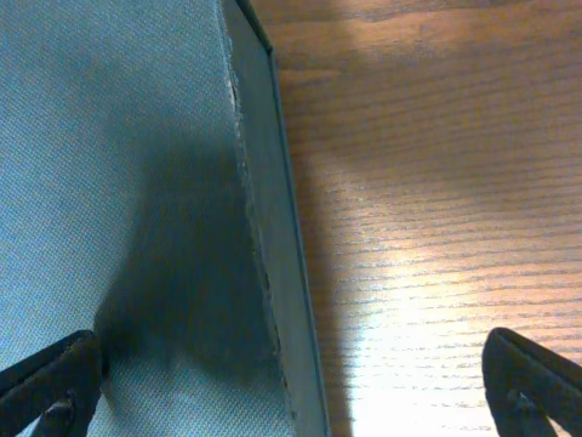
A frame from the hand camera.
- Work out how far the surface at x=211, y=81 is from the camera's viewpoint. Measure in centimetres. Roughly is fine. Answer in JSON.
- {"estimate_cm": 9}
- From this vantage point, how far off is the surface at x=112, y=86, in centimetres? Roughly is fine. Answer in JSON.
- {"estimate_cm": 9}
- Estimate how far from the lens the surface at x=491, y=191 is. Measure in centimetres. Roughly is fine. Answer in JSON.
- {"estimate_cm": 16}
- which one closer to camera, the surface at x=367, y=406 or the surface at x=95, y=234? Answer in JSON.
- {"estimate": "surface at x=95, y=234"}
